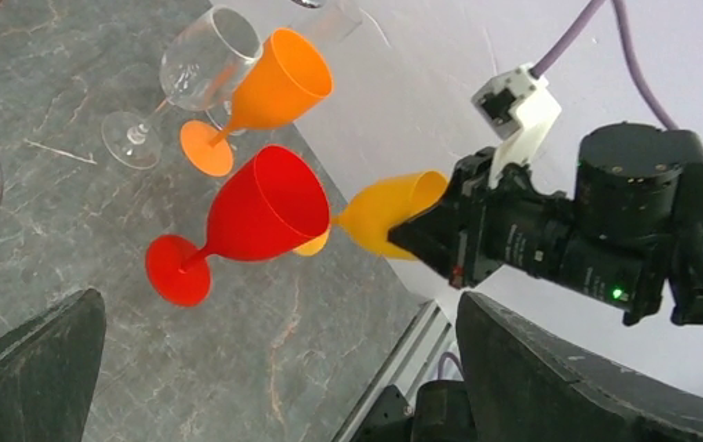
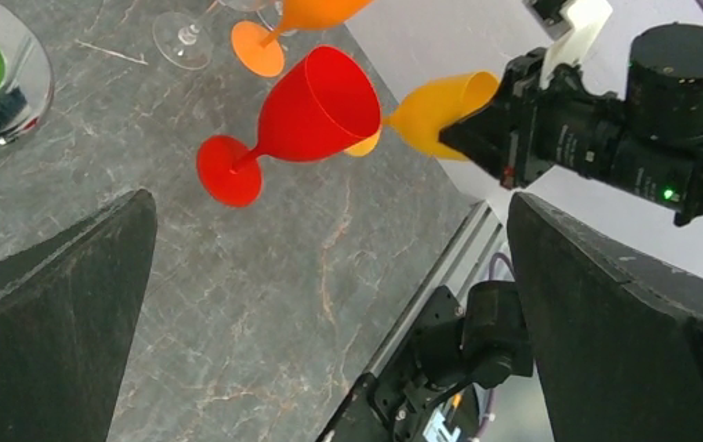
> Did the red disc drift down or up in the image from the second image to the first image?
Down
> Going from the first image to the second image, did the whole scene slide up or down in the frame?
Up
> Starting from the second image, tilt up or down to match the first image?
Up
